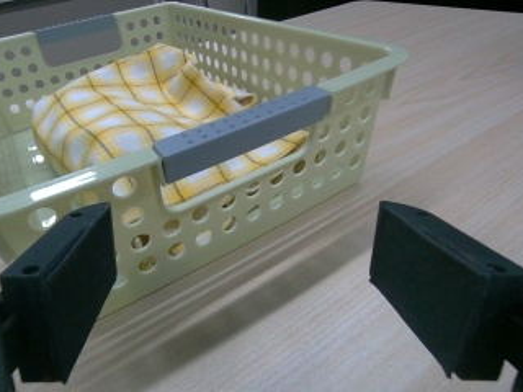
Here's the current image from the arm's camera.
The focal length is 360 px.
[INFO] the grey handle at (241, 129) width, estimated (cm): 1.5
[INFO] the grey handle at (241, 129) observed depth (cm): 13.3
